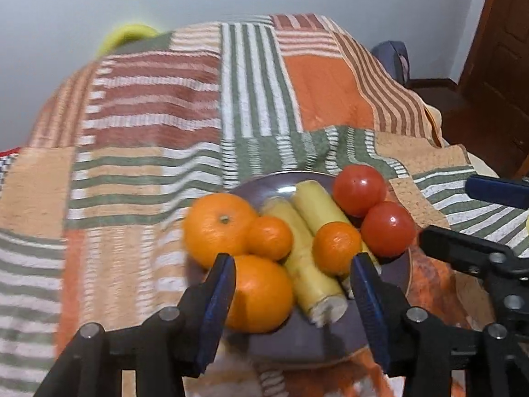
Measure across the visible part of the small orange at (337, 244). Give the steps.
Actual size: about 3.8 cm
Opposite edges: (320, 270), (351, 225)
Size in the image = sqrt((351 - 320)^2 + (270 - 225)^2) = 55 px
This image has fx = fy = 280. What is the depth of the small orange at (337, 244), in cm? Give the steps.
Distance from the camera = focal length * actual size / size in the image = 280 * 3.8 / 55 = 19.3 cm
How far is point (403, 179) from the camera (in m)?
0.316
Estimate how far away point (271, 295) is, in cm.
17.2
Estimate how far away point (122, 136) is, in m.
0.296
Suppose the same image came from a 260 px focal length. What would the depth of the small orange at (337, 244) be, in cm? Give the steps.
Distance from the camera = focal length * actual size / size in the image = 260 * 3.8 / 55 = 18.0 cm
